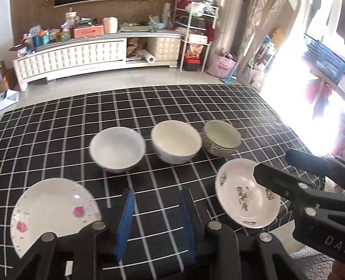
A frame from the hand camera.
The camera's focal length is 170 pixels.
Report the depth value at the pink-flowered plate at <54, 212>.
261 mm.
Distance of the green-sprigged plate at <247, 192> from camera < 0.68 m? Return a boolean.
True
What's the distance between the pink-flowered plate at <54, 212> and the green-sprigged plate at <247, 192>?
434 mm.
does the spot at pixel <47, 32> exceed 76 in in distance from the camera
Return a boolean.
False
